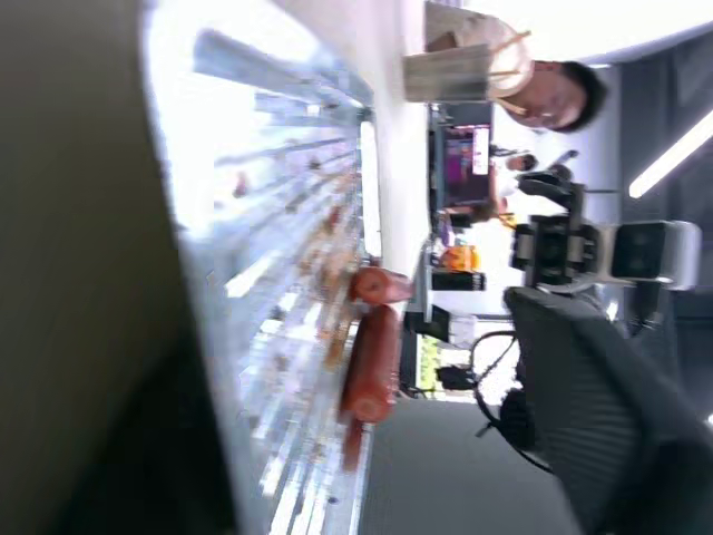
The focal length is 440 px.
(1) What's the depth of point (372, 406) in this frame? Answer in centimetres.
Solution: 15.7
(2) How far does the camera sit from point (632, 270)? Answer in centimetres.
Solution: 32.0
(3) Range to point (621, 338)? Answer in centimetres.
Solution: 6.8
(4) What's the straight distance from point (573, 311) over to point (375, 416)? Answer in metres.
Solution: 0.100
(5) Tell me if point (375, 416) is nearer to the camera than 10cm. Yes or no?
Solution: No
